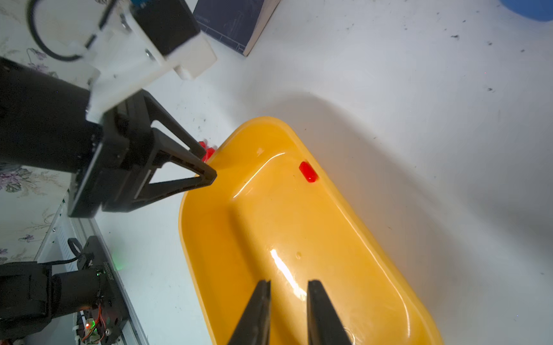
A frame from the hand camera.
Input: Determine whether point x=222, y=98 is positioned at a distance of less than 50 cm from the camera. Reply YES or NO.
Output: YES
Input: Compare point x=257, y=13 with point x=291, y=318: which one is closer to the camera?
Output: point x=291, y=318
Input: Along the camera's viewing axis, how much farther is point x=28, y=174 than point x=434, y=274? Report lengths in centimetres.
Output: 34.8 cm
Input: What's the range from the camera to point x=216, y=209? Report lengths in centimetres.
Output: 27.4 cm
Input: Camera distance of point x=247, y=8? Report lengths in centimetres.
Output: 32.7 cm
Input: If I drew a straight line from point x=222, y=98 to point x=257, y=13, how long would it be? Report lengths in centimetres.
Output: 12.6 cm
